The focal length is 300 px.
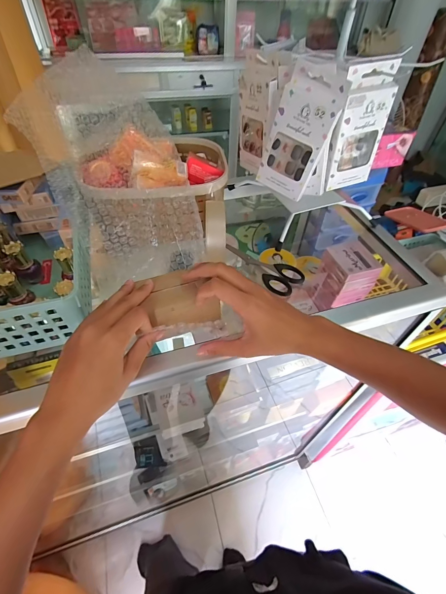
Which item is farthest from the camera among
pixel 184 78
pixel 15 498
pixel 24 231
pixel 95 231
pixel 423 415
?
pixel 184 78

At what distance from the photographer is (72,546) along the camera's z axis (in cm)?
98.0

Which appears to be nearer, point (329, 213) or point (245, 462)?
point (329, 213)

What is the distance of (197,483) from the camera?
0.983m

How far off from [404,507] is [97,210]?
1474 mm

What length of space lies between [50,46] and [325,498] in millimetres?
2411

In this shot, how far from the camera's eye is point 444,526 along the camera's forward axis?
3.432ft

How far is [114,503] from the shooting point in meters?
1.073

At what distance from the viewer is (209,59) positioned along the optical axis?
150.4 centimetres

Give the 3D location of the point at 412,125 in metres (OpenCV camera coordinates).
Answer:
(1.355, -1.224, 2.116)

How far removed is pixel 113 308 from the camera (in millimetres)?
289

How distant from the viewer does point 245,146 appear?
0.440 metres

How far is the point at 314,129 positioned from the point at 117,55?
5.290 feet

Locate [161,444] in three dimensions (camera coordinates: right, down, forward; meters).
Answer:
(-0.136, 0.325, 0.651)

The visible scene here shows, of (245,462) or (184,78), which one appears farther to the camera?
(184,78)

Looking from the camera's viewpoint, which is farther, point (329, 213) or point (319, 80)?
point (329, 213)

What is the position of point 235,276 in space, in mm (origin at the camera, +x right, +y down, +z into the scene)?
(13, -22, 310)

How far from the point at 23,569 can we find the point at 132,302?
22.4 centimetres

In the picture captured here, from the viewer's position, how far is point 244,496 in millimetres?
1126

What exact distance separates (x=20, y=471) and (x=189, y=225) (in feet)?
1.007

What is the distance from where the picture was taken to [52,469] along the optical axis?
237 mm

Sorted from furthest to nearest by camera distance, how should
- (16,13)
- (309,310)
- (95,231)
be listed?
1. (16,13)
2. (309,310)
3. (95,231)

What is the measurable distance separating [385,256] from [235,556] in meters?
1.110
